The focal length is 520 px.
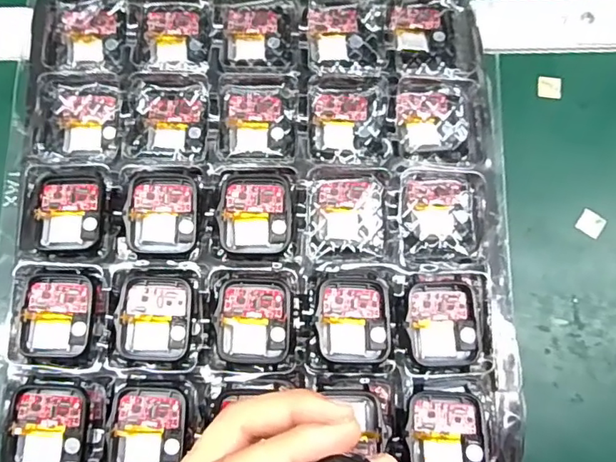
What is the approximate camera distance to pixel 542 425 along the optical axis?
327 millimetres

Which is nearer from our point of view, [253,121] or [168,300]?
[168,300]

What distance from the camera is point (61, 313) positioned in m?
0.26

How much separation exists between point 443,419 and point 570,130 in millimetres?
237

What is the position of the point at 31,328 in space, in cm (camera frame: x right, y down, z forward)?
(-14.1, 5.0, 25.3)

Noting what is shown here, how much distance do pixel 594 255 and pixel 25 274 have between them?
13.73 inches

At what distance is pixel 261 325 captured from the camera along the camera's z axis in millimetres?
263

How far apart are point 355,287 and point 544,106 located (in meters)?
0.22

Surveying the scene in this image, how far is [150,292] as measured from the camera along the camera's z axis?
0.862 feet

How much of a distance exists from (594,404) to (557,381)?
0.03m

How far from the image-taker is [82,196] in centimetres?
27.5

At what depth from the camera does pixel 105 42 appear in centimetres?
31.2

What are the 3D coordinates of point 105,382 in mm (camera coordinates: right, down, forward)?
(-106, 79, 259)

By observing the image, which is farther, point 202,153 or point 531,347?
point 531,347

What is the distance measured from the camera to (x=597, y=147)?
1.245 ft

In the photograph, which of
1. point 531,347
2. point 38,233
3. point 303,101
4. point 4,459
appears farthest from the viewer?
point 531,347

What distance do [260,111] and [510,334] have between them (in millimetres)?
184

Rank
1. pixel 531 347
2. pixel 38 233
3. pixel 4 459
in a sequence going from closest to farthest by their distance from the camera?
pixel 4 459 → pixel 38 233 → pixel 531 347

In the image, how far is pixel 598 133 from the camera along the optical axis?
1.255ft

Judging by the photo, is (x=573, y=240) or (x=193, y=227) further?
(x=573, y=240)

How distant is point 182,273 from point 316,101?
12.6 centimetres

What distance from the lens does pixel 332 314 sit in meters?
0.26

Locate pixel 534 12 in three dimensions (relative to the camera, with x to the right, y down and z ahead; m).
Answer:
(0.162, -0.156, 0.400)
